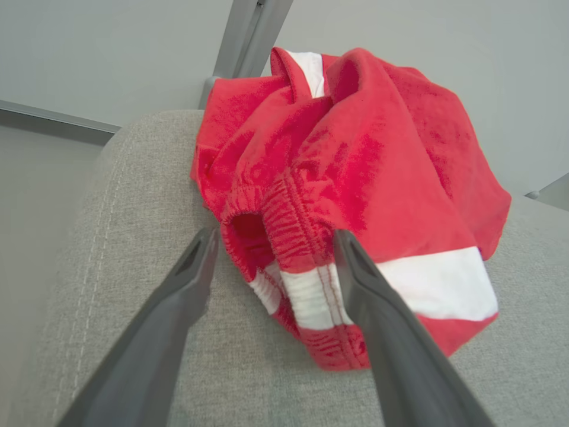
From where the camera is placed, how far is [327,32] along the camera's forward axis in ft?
1.492

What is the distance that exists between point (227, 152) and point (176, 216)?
49 millimetres

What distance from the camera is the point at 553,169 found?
2.570 feet

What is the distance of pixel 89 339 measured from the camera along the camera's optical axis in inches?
4.91

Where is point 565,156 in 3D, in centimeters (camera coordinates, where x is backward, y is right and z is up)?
(-75.0, 71.5, 14.4)

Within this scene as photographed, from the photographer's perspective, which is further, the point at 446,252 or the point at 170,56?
the point at 170,56

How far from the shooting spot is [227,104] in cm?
18.7

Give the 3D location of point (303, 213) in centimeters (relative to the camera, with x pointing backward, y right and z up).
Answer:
(-11.6, 0.8, 0.0)

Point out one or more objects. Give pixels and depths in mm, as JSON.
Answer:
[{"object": "clothing", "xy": [358, 171], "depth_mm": 135}, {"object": "seat", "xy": [139, 248], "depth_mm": 151}]

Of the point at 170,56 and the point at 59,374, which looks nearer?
the point at 59,374

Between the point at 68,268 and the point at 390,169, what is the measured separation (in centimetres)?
17.1

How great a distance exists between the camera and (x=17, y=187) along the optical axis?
42.2 centimetres

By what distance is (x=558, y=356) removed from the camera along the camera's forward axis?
0.213m

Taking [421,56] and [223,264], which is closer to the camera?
[223,264]

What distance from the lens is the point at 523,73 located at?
553mm

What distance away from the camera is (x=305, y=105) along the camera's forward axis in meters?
0.153

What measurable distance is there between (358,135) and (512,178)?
0.865 meters

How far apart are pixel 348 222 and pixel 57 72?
21.05 inches
